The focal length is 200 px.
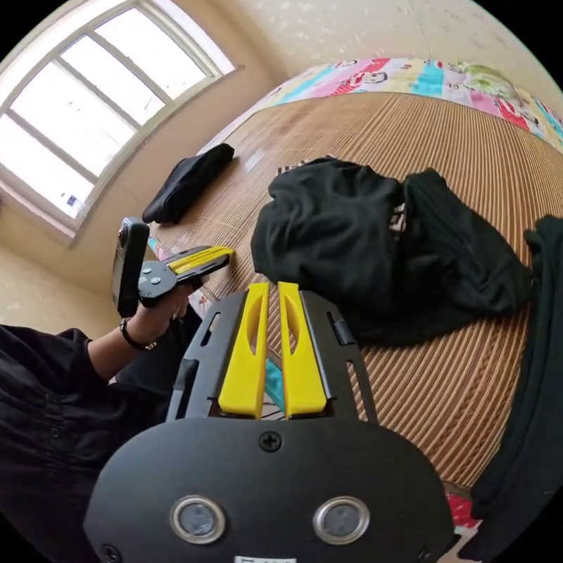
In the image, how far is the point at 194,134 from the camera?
1.028 m

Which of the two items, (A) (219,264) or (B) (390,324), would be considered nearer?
(B) (390,324)

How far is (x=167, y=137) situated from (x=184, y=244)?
3.567 feet

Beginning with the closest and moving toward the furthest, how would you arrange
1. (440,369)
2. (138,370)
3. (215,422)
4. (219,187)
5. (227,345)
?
(215,422) → (227,345) → (440,369) → (138,370) → (219,187)

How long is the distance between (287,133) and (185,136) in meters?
0.989

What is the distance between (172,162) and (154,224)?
2.355 ft

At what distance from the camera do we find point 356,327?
194 millimetres

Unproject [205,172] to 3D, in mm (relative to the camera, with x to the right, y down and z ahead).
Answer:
(-223, -328, 514)

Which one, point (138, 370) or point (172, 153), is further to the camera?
point (172, 153)

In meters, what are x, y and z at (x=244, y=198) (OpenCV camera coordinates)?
(-0.079, -0.183, 0.408)

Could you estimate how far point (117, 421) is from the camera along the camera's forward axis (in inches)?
7.51

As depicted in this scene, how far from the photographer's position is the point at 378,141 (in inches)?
11.92

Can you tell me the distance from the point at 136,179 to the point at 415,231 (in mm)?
1438

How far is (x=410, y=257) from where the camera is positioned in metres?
0.182

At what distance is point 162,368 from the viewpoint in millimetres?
329

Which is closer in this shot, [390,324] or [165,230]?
[390,324]

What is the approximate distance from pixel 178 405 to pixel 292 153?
19.29 inches

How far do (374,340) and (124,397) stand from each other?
391mm

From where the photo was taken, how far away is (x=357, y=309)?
0.637 feet

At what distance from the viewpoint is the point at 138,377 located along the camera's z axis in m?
0.307

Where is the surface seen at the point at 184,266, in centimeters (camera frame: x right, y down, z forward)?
(-12.9, -2.1, 24.2)

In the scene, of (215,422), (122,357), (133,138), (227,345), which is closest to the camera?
(215,422)

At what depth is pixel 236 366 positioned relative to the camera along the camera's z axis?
0.069 metres
